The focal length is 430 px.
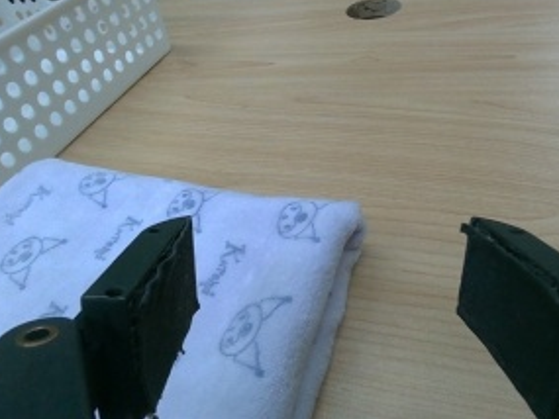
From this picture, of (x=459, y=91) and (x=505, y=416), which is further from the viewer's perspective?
(x=459, y=91)

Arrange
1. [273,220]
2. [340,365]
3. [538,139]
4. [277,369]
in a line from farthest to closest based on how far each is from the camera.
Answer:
[538,139], [273,220], [340,365], [277,369]

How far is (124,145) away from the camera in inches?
11.68

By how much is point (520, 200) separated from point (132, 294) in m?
0.186

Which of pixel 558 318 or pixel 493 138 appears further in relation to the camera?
pixel 493 138

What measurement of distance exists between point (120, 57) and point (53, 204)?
0.558ft

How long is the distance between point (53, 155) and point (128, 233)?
14.5 cm

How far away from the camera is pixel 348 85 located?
299mm

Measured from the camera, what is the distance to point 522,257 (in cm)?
7.6

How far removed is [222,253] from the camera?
0.576 ft

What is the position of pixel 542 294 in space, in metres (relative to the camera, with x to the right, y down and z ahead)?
(0.043, 0.014, 0.068)

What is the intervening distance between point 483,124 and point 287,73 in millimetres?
152

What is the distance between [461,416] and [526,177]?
125 mm

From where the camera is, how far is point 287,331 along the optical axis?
0.453 ft

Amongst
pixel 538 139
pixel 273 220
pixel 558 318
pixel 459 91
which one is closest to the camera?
pixel 558 318

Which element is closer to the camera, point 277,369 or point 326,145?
point 277,369

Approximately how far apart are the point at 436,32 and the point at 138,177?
25.5 centimetres

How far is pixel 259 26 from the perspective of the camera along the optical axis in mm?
407

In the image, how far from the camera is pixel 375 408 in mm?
143

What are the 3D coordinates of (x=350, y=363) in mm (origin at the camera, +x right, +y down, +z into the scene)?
(26, 57, 156)

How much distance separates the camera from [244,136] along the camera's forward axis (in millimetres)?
278

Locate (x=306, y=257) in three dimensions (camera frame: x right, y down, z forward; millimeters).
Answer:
(10, 18, 156)

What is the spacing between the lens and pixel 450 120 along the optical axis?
0.248 meters
